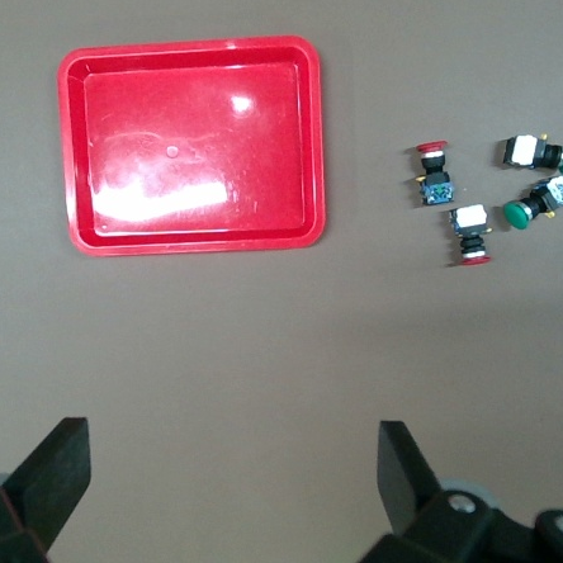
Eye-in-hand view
Determine the physical width of the red tray. Answer: 0.330 m
depth of the red tray Answer: 0.651 m
